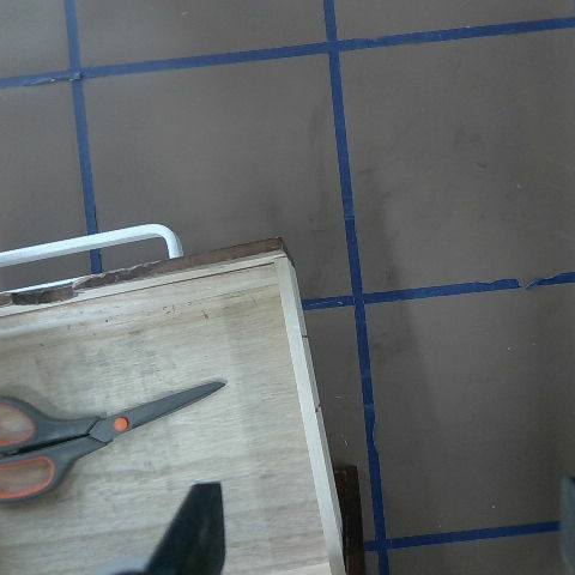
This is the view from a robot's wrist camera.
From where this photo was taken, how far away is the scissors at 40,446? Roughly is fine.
roughly 406 millimeters

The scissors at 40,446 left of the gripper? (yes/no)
yes

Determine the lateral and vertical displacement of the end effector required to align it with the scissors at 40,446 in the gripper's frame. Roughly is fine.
left: 239 millimeters, down: 81 millimeters

